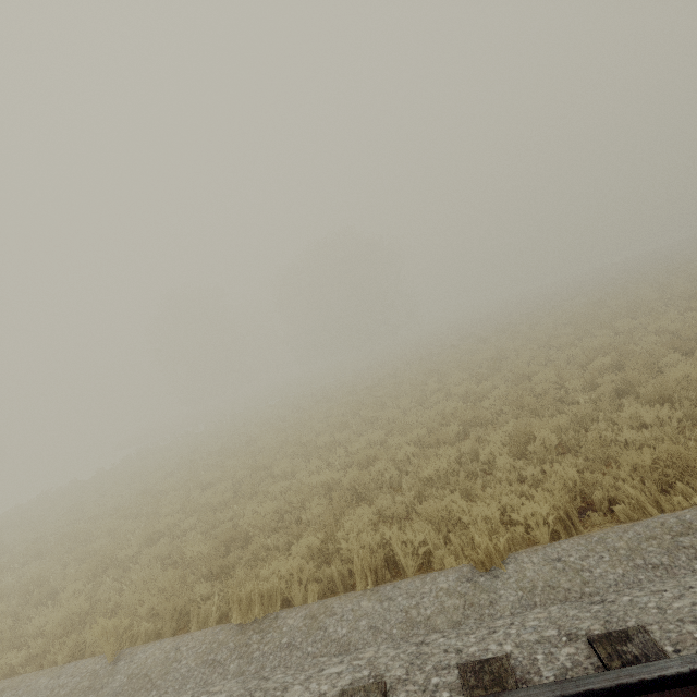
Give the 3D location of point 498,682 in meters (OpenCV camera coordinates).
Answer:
(1.18, 2.62, 2.74)

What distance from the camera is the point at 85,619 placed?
7.04 m

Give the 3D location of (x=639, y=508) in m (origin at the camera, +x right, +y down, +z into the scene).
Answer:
(3.75, 2.05, 4.49)

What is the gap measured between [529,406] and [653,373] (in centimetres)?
280

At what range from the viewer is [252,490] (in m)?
10.1

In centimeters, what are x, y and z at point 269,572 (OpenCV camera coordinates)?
(-131, 370, 577)

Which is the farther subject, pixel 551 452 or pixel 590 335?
pixel 590 335

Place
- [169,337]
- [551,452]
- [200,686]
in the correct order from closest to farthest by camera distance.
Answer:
[200,686]
[551,452]
[169,337]

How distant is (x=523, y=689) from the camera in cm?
247

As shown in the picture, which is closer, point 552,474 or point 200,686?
point 200,686

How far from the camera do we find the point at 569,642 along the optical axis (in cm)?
291

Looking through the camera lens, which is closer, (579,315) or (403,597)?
(403,597)

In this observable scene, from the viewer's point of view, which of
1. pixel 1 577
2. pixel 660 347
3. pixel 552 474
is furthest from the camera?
pixel 1 577

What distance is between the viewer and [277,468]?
10.8 m

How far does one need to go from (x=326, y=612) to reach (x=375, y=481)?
367 cm

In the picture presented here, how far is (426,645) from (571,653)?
1.25 meters

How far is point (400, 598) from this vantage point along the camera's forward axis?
4176mm

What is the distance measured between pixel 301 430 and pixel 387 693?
13.3 meters

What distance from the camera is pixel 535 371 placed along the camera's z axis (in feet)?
37.3

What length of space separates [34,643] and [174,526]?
3569mm
